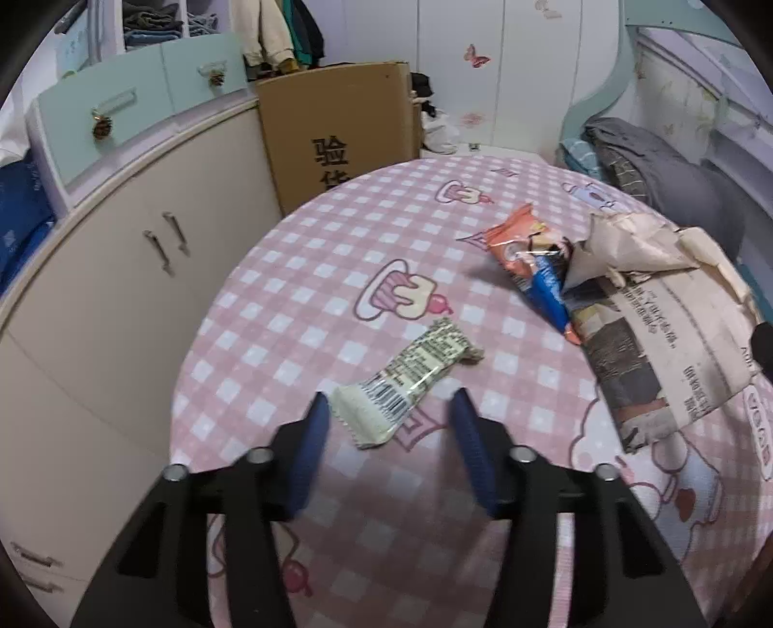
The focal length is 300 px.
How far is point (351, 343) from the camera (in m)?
0.151
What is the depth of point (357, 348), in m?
0.149
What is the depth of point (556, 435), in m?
0.113
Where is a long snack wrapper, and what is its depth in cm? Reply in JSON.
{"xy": [374, 406], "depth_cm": 11.8}
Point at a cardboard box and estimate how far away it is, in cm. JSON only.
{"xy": [339, 123], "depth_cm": 72.1}
